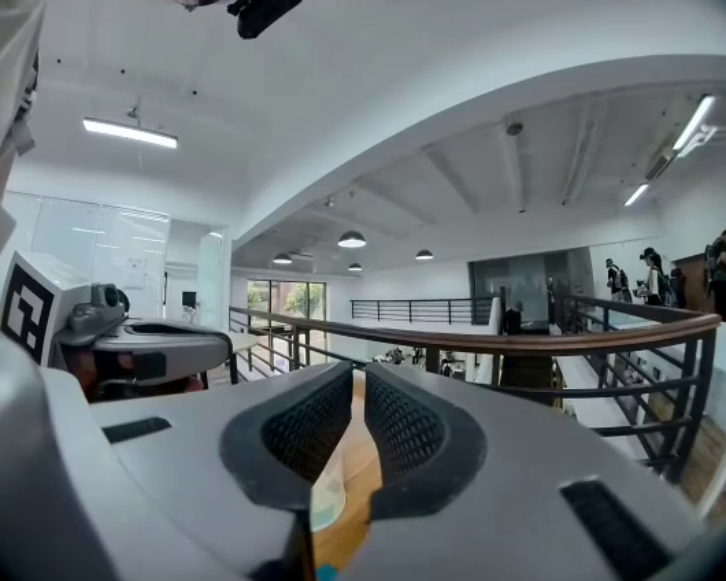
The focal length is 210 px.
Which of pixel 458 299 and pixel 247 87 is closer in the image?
pixel 247 87

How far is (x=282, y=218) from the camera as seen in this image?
7.610ft

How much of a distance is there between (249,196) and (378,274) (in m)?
5.824

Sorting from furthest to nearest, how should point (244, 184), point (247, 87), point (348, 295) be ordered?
point (348, 295)
point (244, 184)
point (247, 87)

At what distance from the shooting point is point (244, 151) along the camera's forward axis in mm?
2678

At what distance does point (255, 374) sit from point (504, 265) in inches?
266.85

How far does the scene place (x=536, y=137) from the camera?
2.278 m

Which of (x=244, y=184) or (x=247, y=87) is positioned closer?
(x=247, y=87)

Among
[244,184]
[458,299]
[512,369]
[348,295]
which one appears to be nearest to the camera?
[244,184]

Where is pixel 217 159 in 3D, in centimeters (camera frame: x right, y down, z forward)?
(-254.4, -220.6, 270.6)

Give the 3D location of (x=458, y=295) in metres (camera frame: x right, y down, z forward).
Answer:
(3.032, 0.194, 6.333)

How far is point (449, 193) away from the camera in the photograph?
448.8cm

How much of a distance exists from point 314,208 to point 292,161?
9.754 feet

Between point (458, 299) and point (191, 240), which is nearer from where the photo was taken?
point (191, 240)

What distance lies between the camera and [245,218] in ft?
9.351

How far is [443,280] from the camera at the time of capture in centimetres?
659.7

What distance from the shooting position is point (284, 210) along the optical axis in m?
2.097

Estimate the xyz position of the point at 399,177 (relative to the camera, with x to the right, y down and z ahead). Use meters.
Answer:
(0.764, -2.314, 3.863)

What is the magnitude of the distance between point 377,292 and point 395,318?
123.2 cm

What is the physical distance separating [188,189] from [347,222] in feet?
12.925

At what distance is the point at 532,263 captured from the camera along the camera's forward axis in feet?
16.770

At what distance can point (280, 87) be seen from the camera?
169.6cm

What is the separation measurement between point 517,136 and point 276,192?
3790 millimetres
